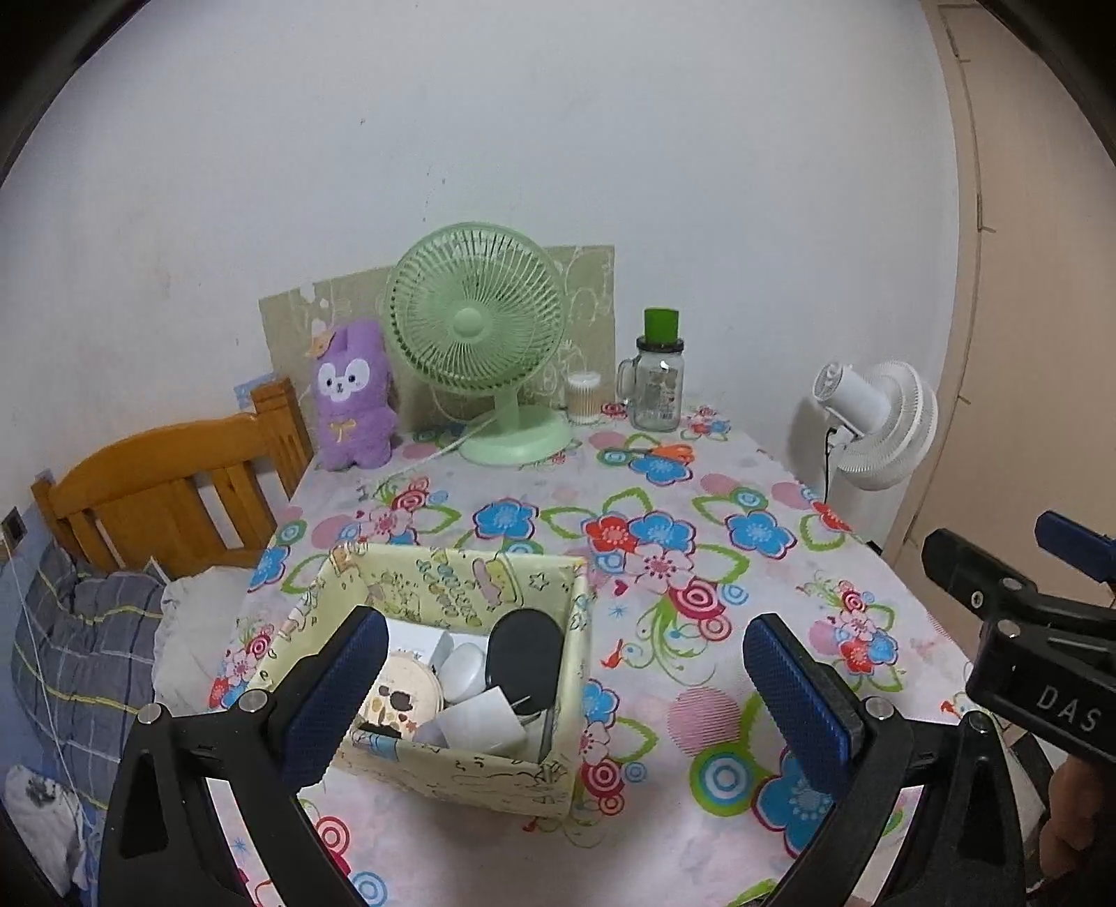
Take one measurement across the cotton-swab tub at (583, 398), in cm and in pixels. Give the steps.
True size ~ 8.5 cm
Edges: (582, 371), (585, 423)
Apparent size = sqrt((585 - 582)**2 + (423 - 371)**2) = 52 px
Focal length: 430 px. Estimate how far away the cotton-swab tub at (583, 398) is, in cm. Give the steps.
Distance from the camera = focal length * true size / apparent size = 430 * 8.5 / 52 = 70.3 cm
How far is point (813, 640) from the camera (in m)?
0.313
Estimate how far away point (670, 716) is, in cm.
27.5
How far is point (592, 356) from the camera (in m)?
0.719
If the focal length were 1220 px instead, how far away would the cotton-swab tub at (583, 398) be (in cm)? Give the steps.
Distance from the camera = focal length * true size / apparent size = 1220 * 8.5 / 52 = 199.4 cm
